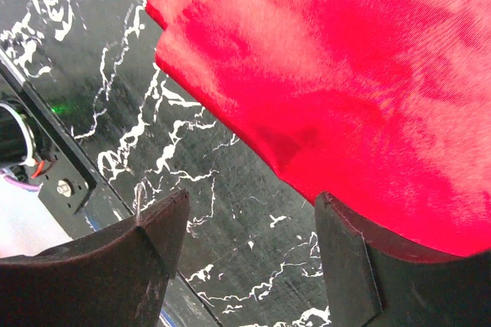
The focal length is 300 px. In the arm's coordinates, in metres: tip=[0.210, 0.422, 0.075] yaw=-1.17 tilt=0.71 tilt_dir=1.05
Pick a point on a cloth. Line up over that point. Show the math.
Cloth: pixel (385, 90)
Where the gripper would land: (285, 170)
Error right in the image ≈ 0.052 m
Error up in the image ≈ 0.049 m
Image right, in the arm's axes = (cos(yaw), sin(yaw)) = (cos(-1.17), sin(-1.17)) = (0.390, -0.921)
Image up, in the arm's axes = (-sin(yaw), cos(yaw)) = (0.921, 0.390)
Move = error right × image right + error up × image up = 0.052 × (0.390, -0.921) + 0.049 × (0.921, 0.390) = (0.065, -0.029) m
New position = tip + move = (0.210, 0.422) + (0.065, -0.029) = (0.275, 0.393) m
Distance to move = √(0.065² + (-0.029)²) = 0.071 m
Lined up before the move (within 0.02 m)? 0.071 ≥ 0.02, so no
